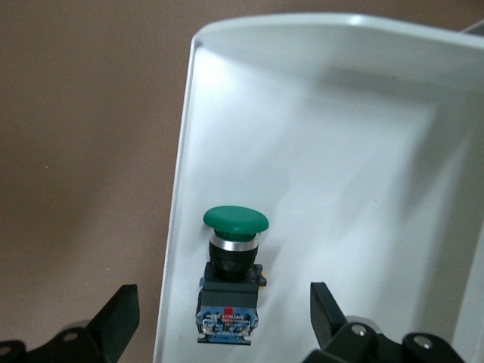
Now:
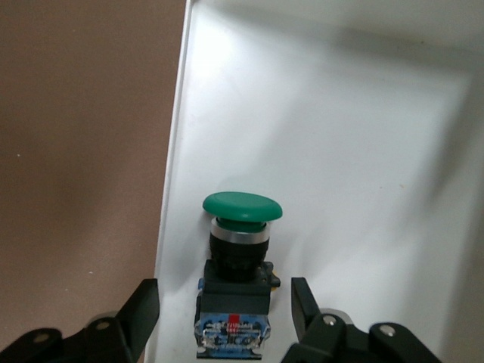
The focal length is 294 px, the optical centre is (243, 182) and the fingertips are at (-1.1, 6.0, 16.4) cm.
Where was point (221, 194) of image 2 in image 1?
[219, 209]
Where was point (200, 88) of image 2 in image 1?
[202, 119]
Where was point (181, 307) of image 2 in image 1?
[186, 301]
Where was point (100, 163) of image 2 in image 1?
[114, 174]
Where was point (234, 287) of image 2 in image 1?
[228, 286]
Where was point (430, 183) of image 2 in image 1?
[401, 198]
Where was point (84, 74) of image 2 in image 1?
[101, 95]
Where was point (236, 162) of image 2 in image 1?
[233, 178]
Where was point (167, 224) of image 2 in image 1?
[174, 232]
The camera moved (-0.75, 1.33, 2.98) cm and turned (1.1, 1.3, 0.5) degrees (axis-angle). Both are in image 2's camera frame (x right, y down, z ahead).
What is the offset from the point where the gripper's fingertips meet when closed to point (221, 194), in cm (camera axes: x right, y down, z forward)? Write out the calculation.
In image 1: (219, 209)
Lens distortion: small
Without the rotation = (219, 209) rotated by (-1.1, -1.3, -0.5) degrees = (212, 215)
Parallax in y = 215 − 194 = 21 px
Pixels from centre = 215 − 182 = 33 px
Depth = (focal length × move down − pixels from centre × move ahead) ÷ parallax = (294 × 1.33 − 33 × 2.98) ÷ 21 = (391.02 − 98.34) ÷ 21 = 292.68 ÷ 21 = 13.9 cm
Right of the camera = (x − centre x) × depth ÷ focal length = (221 − 243) × 13.9 ÷ 294 = -1.0 cm
Down from the camera = (y − centre y) × depth ÷ focal length = (194 − 182) × 13.9 ÷ 294 = 0.6 cm
From the fingertips = (right, down, depth) − fingertips = (-1.0, 0.6, 13.9) − (-1.1, 6.0, 16.4) = (0.1, -5.4, -2.5) cm
If I closed now, would that point be between the fingertips? no
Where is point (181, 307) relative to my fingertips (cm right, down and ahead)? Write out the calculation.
In image 1: (186, 301)
Lens distortion: small
Without the rotation = (186, 301) rotated by (-1.1, -1.3, -0.5) degrees = (180, 309)
Parallax in y = 309 − 307 = 2 px, too small to triangulate
Estimated depth ≈ 18.6 cm
Right of the camera = (x − centre x) × depth ÷ focal length = (181 − 243) × 18.6 ÷ 294 = -3.9 cm
Down from the camera = (y − centre y) × depth ÷ focal length = (307 − 182) × 18.6 ÷ 294 = 7.9 cm
From the fingertips = (right, down, depth) − fingertips = (-3.9, 7.9, 18.6) − (-1.1, 6.0, 16.4) = (-2.8, 1.9, 2.2) cm
If I closed now, would that point be between the fingertips? no
